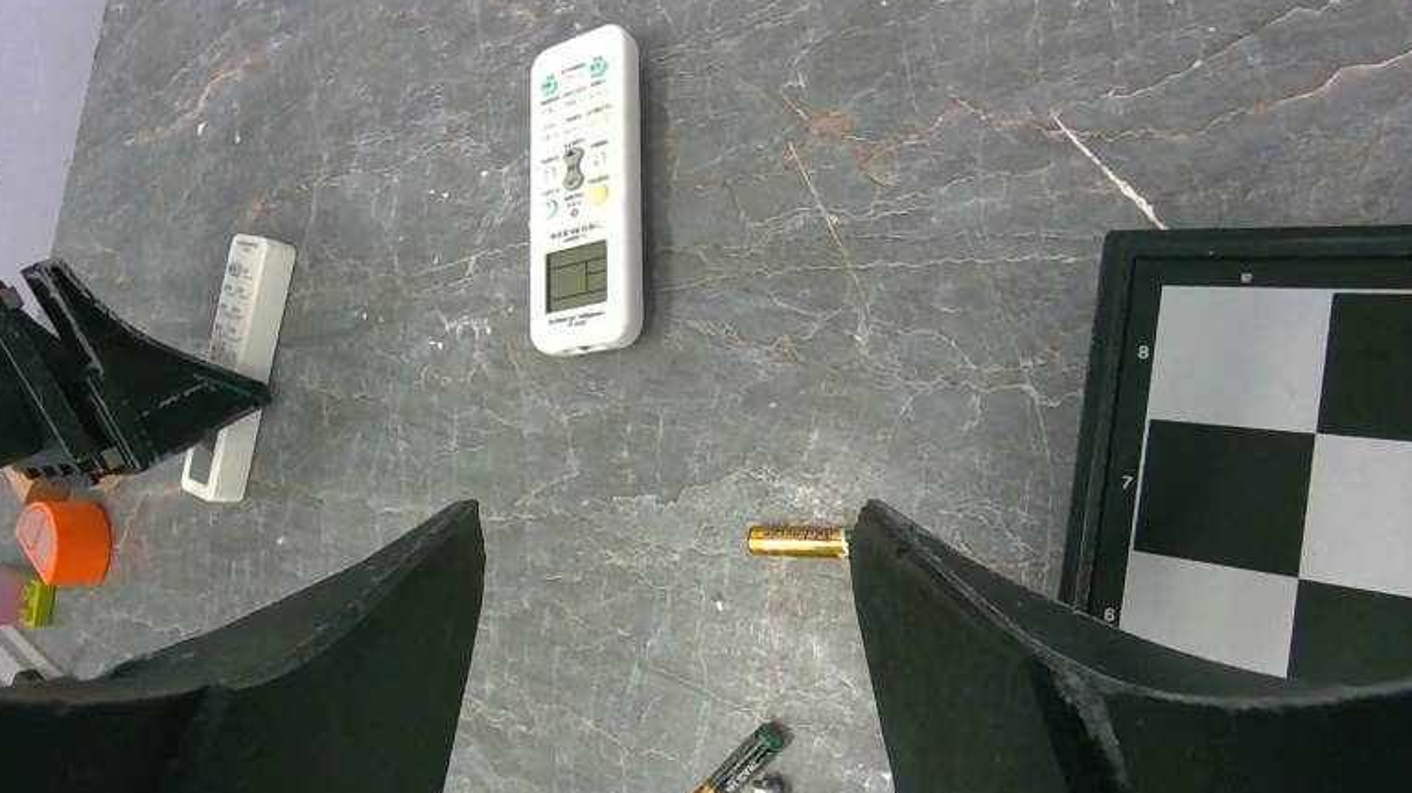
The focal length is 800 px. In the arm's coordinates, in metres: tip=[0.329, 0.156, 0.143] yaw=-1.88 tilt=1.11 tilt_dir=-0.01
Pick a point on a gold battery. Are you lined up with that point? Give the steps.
Gold battery: at (790, 541)
Going straight down, the gripper lands at: (875, 524)
Error right in the picture ~ -0.028 m
Error up in the picture ~ -0.006 m
Picture right, in the arm's axes = (cos(yaw), sin(yaw)) = (cos(-1.88), sin(-1.88)) = (-0.304, -0.953)
Picture up, in the arm's axes = (-sin(yaw), cos(yaw)) = (0.953, -0.304)
Move = error right * picture right + error up * picture up = -0.028 * (-0.304, -0.953) + (-0.006) * (0.953, -0.304) = (0.003, 0.029) m
Goal = tip + move = (0.329, 0.156) + (0.003, 0.029) = (0.332, 0.185) m
Length of the move = sqrt(0.003**2 + 0.029**2) = 0.029 m
Lined up (within 0.02 m)? 0.029 >= 0.02, so no
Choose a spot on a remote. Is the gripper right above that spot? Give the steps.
Remote: at (584, 148)
Going straight down, the gripper lands at: (875, 524)
Error right in the picture ~ -0.105 m
Error up in the picture ~ 0.149 m
Picture right, in the arm's axes = (cos(yaw), sin(yaw)) = (cos(-1.88), sin(-1.88)) = (-0.304, -0.953)
Picture up, in the arm's axes = (-sin(yaw), cos(yaw)) = (0.953, -0.304)
Move = error right * picture right + error up * picture up = -0.105 * (-0.304, -0.953) + 0.149 * (0.953, -0.304) = (0.174, 0.055) m
Goal = tip + move = (0.329, 0.156) + (0.174, 0.055) = (0.503, 0.211) m
Length of the move = sqrt(0.174**2 + 0.055**2) = 0.182 m
Lined up (within 0.02 m)? 0.182 >= 0.02, so no
